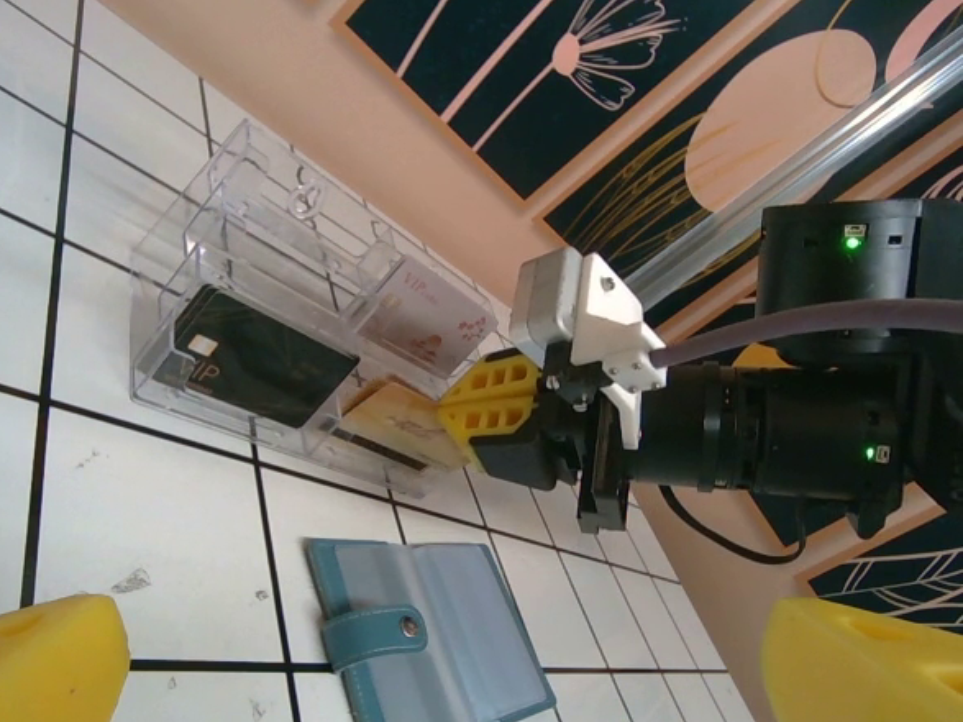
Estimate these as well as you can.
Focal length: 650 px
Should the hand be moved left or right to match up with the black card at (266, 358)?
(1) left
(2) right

(1)

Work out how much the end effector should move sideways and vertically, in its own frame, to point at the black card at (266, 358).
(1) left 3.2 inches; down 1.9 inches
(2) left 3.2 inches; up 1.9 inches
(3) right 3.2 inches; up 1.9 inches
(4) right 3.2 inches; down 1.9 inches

(1)

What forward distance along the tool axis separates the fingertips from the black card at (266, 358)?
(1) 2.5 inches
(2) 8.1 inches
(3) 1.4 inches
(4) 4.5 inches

(2)

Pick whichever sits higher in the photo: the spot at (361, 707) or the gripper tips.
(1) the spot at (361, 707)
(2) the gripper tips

(2)

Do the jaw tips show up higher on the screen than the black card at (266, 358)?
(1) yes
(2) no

(2)

